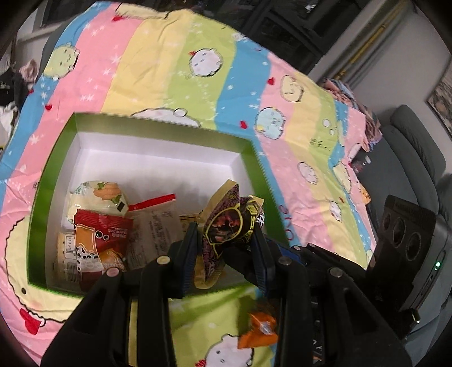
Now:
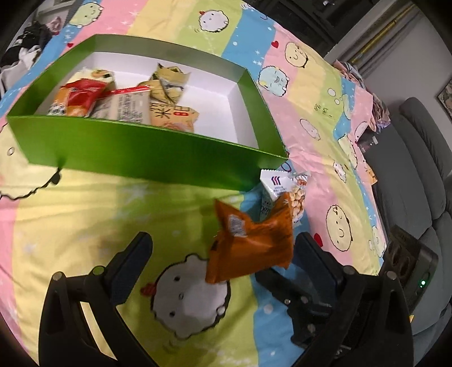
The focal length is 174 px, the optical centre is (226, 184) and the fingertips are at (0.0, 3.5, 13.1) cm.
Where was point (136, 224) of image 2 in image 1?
[178, 329]
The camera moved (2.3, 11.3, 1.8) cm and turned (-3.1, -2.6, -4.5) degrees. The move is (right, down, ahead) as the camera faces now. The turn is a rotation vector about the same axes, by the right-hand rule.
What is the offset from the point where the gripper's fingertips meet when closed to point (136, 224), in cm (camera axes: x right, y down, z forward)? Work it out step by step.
Same point in image 1: (178, 329)
Lens distortion: too large to triangulate
Estimated depth: about 13.2 cm
Right of the camera: about -7.8 cm
Down from the camera: about 3.4 cm
From the fingertips = (right, down, depth) - fingertips = (-7.8, 3.4, 13.2) - (0.0, 3.5, 13.1) = (-7.8, -0.1, 0.1) cm
If I closed now, would that point be between the fingertips? no
